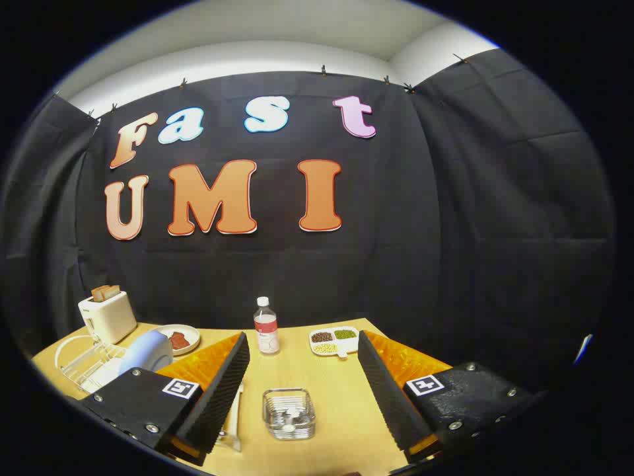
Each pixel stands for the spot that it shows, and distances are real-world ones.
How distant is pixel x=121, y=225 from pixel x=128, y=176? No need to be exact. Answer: Approximately 252 millimeters.
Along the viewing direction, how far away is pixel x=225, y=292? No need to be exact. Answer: Somewhere near 737 millimeters.
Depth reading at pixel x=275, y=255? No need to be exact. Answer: It's 768 millimeters away.
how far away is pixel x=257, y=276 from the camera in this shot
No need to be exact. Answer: Looks like 757 millimeters.
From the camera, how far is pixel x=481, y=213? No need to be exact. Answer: 701 millimeters.
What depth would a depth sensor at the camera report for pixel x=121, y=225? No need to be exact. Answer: Around 644 millimeters.
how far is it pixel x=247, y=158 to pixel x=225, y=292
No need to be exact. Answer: ~589 millimeters
